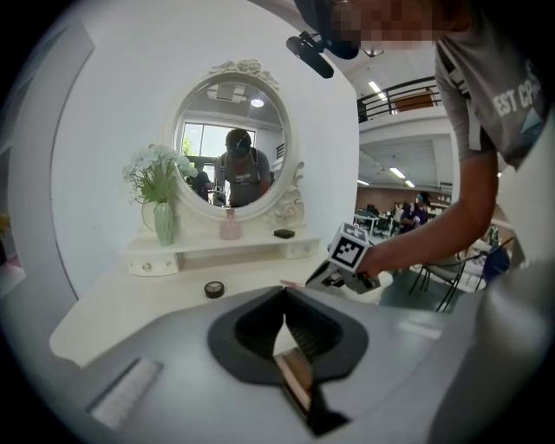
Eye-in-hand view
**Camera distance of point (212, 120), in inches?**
15.4 in

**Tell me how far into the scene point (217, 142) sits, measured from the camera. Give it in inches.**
16.8 in

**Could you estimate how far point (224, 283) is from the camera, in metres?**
0.340 m

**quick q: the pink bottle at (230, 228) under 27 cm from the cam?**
no

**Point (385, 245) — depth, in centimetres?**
23.6 cm

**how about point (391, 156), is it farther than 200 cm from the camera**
yes

